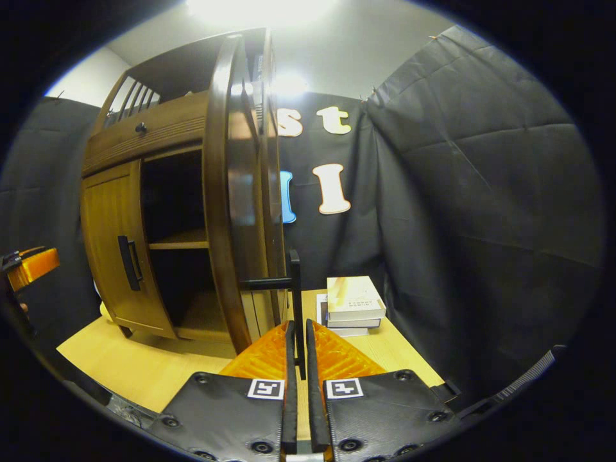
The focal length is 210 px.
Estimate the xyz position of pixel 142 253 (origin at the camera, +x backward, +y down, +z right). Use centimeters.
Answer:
(-33.1, 5.3, -34.8)

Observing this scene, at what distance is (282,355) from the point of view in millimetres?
86

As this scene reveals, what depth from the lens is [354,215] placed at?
1110 mm

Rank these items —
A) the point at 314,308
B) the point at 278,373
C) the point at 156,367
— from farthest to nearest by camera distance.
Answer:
the point at 314,308, the point at 156,367, the point at 278,373

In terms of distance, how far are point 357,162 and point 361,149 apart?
10.9 centimetres

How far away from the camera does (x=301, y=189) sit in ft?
3.510

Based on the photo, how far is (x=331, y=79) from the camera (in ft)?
3.853

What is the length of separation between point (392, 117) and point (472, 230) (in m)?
0.758

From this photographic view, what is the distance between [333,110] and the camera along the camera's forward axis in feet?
3.734

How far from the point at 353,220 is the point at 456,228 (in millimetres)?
604

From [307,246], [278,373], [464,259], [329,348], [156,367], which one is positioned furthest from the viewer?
[307,246]

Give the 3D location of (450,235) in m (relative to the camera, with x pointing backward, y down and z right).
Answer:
(-0.597, 0.013, 0.499)

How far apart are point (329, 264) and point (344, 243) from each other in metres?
0.154

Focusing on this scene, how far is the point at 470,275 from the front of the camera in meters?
0.496

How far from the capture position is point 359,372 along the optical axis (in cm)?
6.8

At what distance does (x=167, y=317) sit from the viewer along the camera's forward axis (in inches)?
14.37

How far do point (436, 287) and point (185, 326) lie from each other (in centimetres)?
86.1

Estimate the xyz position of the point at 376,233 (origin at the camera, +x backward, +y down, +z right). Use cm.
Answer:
(-106.9, 1.3, 36.9)

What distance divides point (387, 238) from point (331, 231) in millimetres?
303

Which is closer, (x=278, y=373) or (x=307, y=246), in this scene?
(x=278, y=373)

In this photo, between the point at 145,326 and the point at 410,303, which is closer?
the point at 145,326

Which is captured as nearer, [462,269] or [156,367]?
[156,367]

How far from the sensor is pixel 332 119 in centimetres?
112.6
